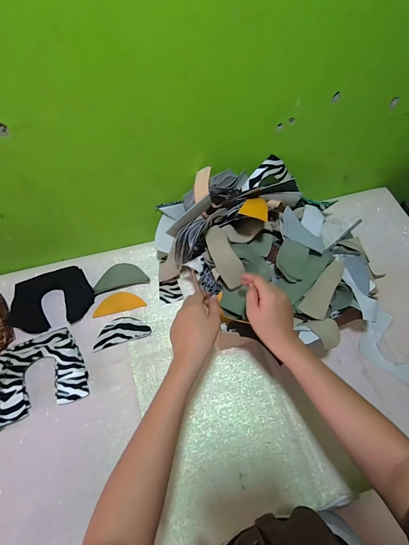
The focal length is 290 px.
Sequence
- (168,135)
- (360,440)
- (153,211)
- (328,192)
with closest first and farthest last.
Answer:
(360,440) → (168,135) → (153,211) → (328,192)

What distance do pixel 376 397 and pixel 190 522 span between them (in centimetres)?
39.2

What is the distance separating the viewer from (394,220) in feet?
2.34

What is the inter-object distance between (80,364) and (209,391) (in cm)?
25.7

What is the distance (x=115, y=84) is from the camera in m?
0.42

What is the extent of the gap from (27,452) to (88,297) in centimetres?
28.6

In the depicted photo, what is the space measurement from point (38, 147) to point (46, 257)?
0.29 meters

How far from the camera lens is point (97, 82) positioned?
0.42 m

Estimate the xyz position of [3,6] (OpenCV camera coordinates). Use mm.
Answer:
(-224, -299, 328)

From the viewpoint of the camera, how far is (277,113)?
51.6cm

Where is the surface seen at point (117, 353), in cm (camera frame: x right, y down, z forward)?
(-17.4, 16.3, 61.5)

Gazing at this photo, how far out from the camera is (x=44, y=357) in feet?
1.96

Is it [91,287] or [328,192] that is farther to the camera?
[328,192]

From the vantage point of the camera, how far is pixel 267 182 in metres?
0.60

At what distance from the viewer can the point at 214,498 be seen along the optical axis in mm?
491

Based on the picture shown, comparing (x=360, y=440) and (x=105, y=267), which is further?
(x=105, y=267)

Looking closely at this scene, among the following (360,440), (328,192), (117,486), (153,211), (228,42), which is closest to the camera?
(117,486)

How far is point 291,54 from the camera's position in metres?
0.44

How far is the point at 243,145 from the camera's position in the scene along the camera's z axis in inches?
22.00

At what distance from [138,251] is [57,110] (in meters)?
0.34

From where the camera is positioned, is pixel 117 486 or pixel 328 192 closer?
pixel 117 486

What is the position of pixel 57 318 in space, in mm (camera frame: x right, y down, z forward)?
(-308, 94, 646)

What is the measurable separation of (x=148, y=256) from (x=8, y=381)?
1.163 ft
